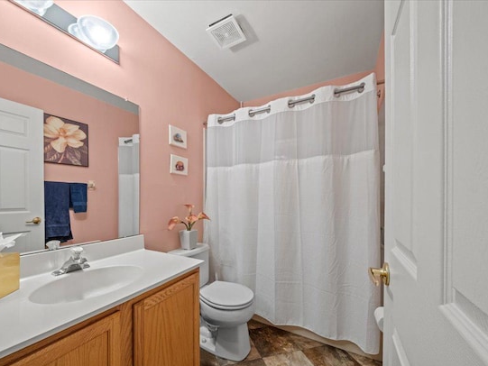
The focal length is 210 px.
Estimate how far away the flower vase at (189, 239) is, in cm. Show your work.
Endpoints: (188, 230), (188, 250)
Physical size ≈ 16.7 cm
Apparent size = 250 - 230 = 20 px
Depth = focal length * physical size / apparent size = 210 * 16.7 / 20 = 175.3 cm
